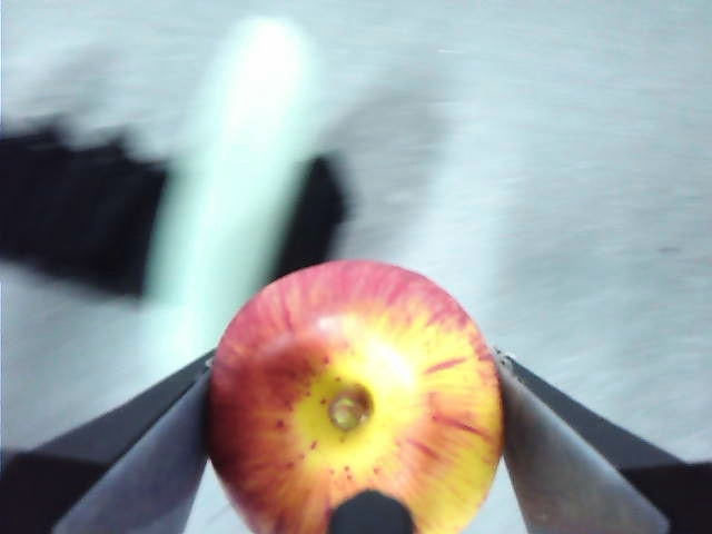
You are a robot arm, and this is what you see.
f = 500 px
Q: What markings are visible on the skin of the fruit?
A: The skin bears reddish streaks and small specks over a yellow area.
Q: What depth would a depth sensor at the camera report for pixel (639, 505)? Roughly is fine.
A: approx. 7 cm
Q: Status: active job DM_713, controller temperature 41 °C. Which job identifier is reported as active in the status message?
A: The active job identifier is DM_713.
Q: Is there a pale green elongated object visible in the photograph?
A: Yes, there is.
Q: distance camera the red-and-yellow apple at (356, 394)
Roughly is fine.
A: approx. 10 cm
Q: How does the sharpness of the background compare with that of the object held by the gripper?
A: The background is noticeably blurred, whereas the held object appears considerably sharper.
